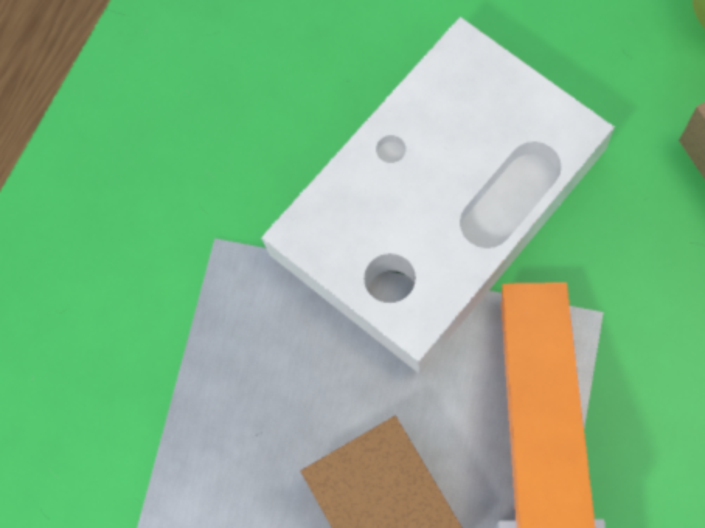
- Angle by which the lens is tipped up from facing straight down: 19 deg
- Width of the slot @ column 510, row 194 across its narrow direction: 3 centimetres
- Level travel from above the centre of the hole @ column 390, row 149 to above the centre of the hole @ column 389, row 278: 9 centimetres
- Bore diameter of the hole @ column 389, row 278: 3 centimetres
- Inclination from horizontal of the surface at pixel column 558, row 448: 20 deg
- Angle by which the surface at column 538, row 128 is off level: 0 deg
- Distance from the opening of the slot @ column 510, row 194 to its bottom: 2 centimetres
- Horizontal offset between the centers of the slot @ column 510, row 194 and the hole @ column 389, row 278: 9 centimetres
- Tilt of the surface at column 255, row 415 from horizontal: 0 deg
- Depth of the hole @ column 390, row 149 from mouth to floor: 1 centimetre
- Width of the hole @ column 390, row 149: 2 centimetres
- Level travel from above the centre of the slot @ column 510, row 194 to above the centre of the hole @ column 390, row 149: 8 centimetres
